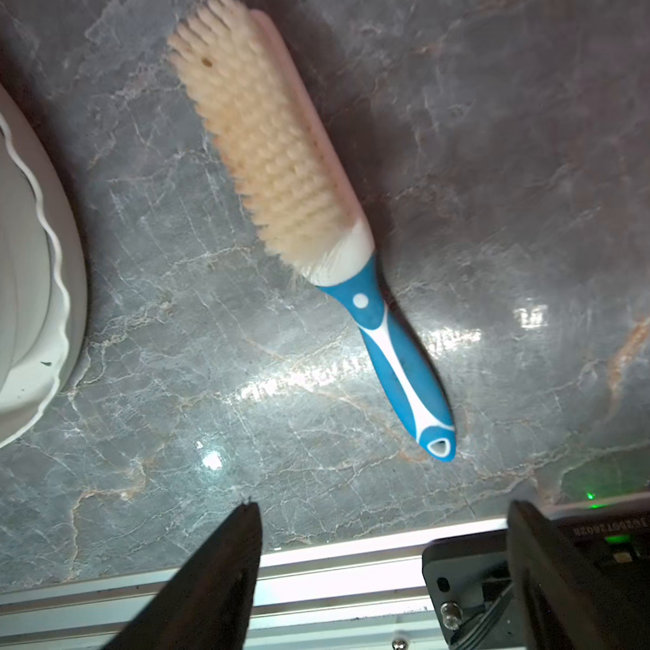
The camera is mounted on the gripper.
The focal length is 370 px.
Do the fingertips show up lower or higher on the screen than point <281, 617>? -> In the image, the fingertips appear higher than point <281, 617>.
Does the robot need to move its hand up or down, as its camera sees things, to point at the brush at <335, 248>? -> Up, in the camera frame.
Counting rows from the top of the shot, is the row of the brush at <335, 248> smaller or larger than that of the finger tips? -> The row number is smaller for the brush at <335, 248>.
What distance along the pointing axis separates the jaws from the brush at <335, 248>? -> 6.7 cm or so.
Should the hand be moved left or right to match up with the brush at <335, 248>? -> I'd say left.
